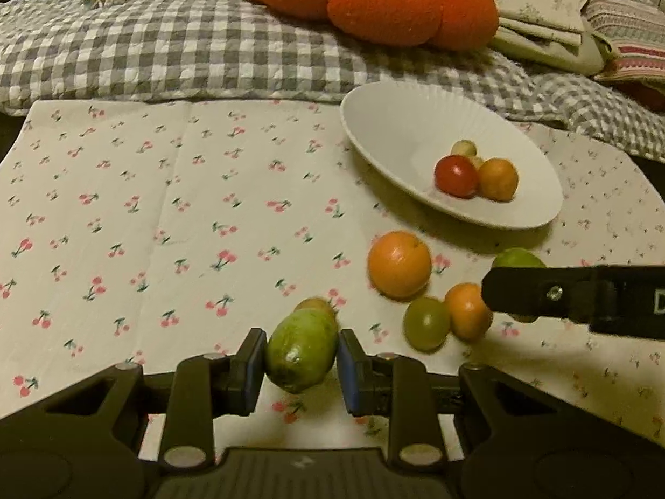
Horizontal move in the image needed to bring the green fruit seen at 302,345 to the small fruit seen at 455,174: right.
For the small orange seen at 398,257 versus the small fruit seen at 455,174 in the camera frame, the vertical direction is down.
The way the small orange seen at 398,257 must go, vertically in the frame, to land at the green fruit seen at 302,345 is down.
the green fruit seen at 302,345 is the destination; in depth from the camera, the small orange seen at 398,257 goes closer
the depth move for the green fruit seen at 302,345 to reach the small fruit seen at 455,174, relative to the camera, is farther
